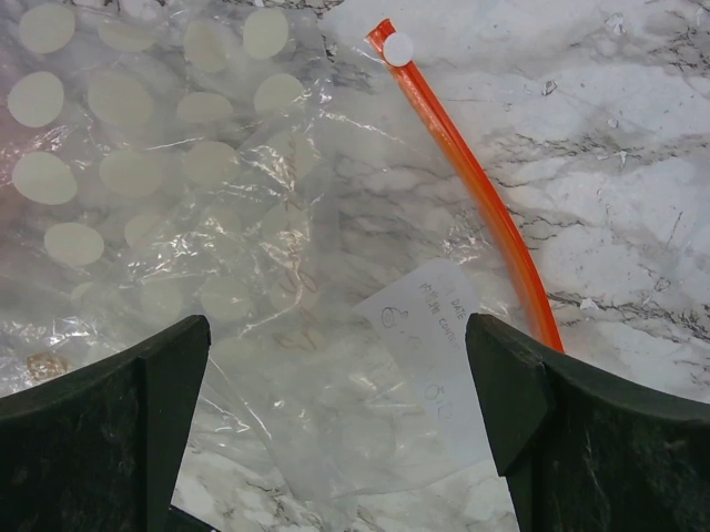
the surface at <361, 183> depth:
286 mm
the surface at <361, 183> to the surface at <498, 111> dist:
94 mm
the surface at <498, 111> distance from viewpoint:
260 mm
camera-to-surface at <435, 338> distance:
299 mm
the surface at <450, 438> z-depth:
313 mm
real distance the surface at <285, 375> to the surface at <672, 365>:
260 mm
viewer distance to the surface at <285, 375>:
329 mm
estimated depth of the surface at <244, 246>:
312 mm
